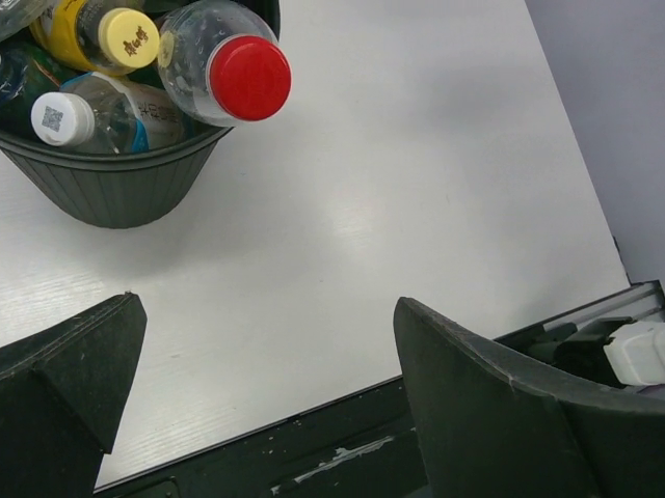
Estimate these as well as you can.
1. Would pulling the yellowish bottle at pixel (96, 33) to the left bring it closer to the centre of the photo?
No.
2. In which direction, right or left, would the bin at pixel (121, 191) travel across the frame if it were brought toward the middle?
Right.
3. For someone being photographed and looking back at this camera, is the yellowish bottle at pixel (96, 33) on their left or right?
Right.
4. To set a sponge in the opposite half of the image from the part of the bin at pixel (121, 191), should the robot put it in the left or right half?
Right.
